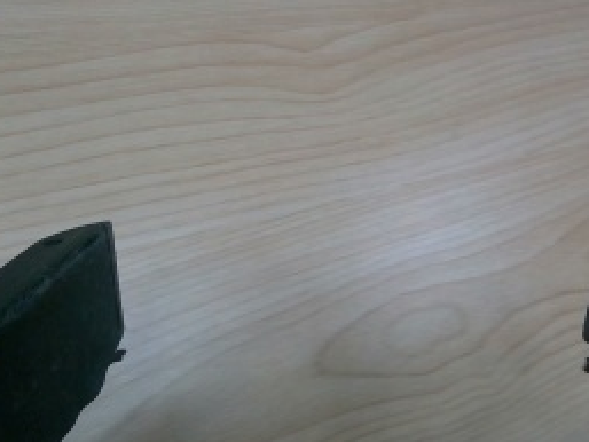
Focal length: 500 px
Which one's further back, the surface at [24, 433] or the surface at [214, 326]?
surface at [214, 326]
So how far is the surface at [24, 433] from the surface at [358, 154] in mm? Number only.
126
Checking: how far is the surface at [30, 207] from my camera right now in mm? Number only.
138
Estimate how far from the lens the surface at [209, 413] is. In mm, please. Number only.
112
